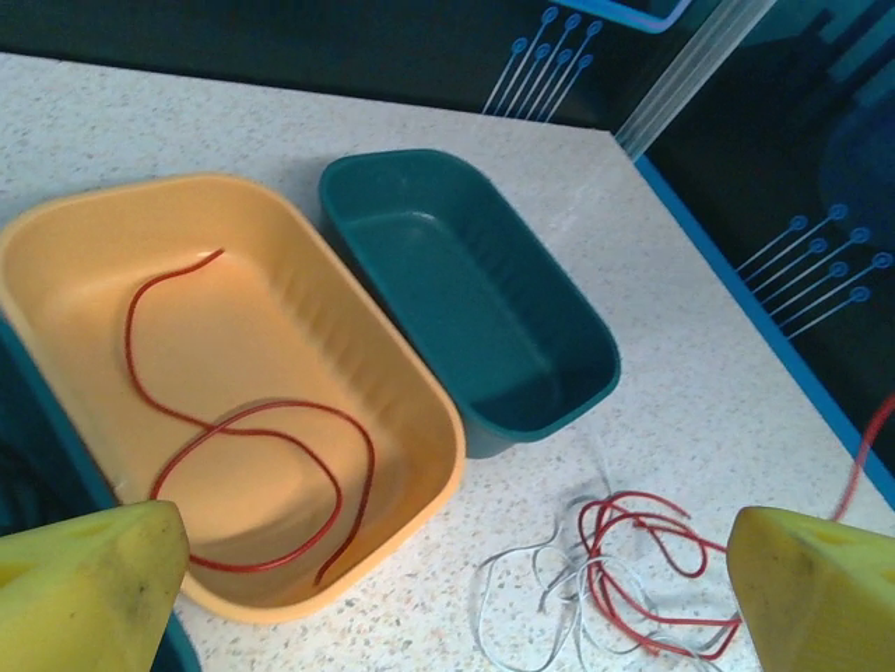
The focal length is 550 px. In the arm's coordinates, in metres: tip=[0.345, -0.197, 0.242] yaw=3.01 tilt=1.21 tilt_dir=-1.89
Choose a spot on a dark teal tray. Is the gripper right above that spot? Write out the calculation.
Dark teal tray: at (518, 346)
Going straight down, the gripper lands: below the image
Offset right in the image ≈ 0.162 m
Offset up in the image ≈ 0.250 m
Image right, in the arm's axes = (cos(yaw), sin(yaw)) = (cos(3.01), sin(3.01)) = (-0.991, 0.131)
Image up, in the arm's axes = (-sin(yaw), cos(yaw)) = (-0.131, -0.991)
Move = offset right × image right + offset up × image up = 0.162 × (-0.991, 0.131) + 0.250 × (-0.131, -0.991) = (-0.193, -0.227) m
Goal = tip + move = (0.345, -0.197) + (-0.193, -0.227) = (0.152, -0.424) m
Length of the move = √((-0.193)² + (-0.227)²) = 0.298 m
Lined up (within 0.02 m)? 0.298 ≥ 0.02, so no
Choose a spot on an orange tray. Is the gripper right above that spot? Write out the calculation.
Orange tray: at (271, 322)
Going straight down, the gripper lands: below the image
Offset right in the image ≈ -0.032 m
Offset up in the image ≈ 0.205 m
Image right, in the arm's axes = (cos(yaw), sin(yaw)) = (cos(3.01), sin(3.01)) = (-0.991, 0.131)
Image up, in the arm's axes = (-sin(yaw), cos(yaw)) = (-0.131, -0.991)
Move = offset right × image right + offset up × image up = -0.032 × (-0.991, 0.131) + 0.205 × (-0.131, -0.991) = (0.005, -0.207) m
Goal = tip + move = (0.345, -0.197) + (0.005, -0.207) = (0.350, -0.404) m
Length of the move = √(0.005² + (-0.207)²) = 0.207 m
Lined up (within 0.02 m)? 0.207 ≥ 0.02, so no
